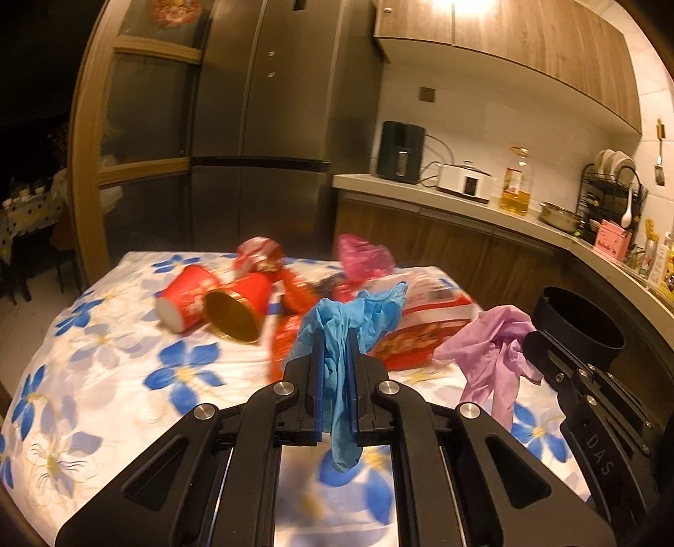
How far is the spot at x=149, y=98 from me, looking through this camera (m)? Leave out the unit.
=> 0.754
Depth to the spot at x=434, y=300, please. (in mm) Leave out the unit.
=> 249
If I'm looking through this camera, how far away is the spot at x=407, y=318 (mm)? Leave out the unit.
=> 260
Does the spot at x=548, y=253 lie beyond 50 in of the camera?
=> no
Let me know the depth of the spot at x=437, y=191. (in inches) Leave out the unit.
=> 44.9
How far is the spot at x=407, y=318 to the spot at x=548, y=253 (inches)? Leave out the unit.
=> 36.0
